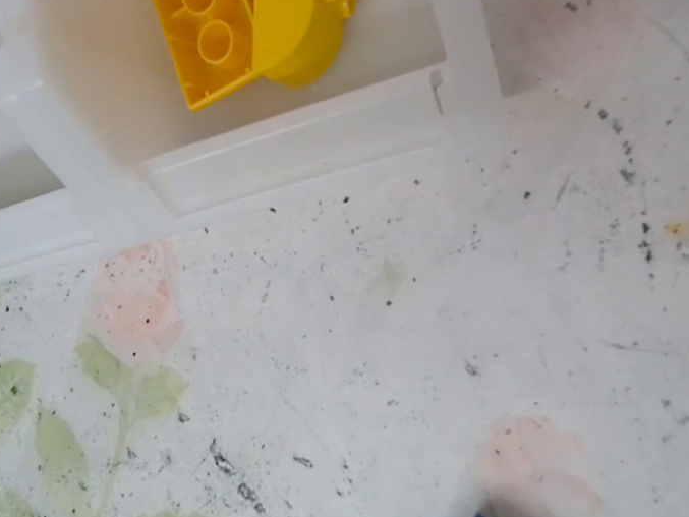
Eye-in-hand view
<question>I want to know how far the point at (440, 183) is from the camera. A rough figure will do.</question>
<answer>Approximately 0.23 metres.</answer>
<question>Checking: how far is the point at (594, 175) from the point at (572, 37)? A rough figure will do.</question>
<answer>Approximately 0.04 metres.</answer>
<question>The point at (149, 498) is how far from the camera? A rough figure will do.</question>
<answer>Approximately 0.27 metres.</answer>
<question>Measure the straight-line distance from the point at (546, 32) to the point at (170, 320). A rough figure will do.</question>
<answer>Approximately 0.16 metres.</answer>
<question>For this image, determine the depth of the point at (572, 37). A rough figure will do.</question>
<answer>Approximately 0.21 metres.</answer>
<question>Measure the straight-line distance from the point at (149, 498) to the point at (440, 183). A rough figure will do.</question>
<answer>Approximately 0.16 metres.</answer>
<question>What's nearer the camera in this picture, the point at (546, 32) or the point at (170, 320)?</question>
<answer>The point at (546, 32).</answer>
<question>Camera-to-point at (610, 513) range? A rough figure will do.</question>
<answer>Approximately 0.22 metres.</answer>
